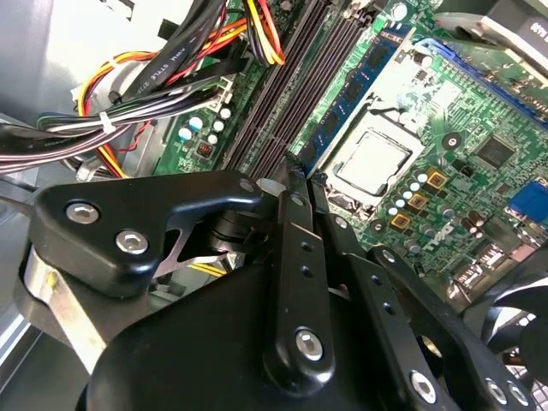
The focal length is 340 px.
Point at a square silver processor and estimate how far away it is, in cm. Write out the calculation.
Location: (379, 150)
Edges: (344, 195), (400, 125)
Size in pixels = √((400 - 344)² + (195 - 125)²) = 90 px
True size ≈ 5.5 cm
Distance from the camera = focal length × true size / size in pixels = 340 × 5.5 / 90 = 20.8 cm
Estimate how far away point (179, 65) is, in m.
0.14
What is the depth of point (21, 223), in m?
0.16
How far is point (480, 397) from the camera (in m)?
0.07
